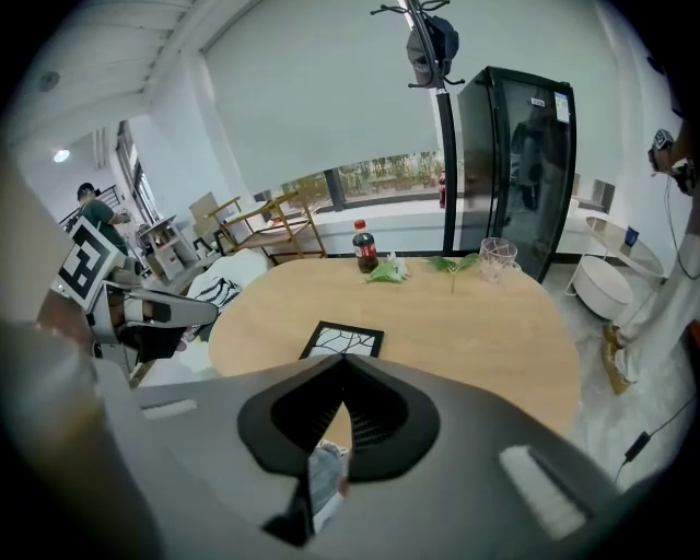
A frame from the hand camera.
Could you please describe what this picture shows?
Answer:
A wide-angle view over a gripper shows a light wooden table with a few items on it, in a bright room with a person in the background.
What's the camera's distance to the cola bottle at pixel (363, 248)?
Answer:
About 42 cm.
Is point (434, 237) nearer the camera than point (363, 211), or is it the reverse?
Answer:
Point (434, 237).
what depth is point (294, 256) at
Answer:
About 137 cm.
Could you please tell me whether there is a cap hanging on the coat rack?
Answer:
Yes, a dark cap is hanging on the coat rack.
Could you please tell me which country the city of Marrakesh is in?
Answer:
Marrakesh is in Morocco.
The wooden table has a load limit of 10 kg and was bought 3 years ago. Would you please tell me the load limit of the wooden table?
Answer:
10 kg
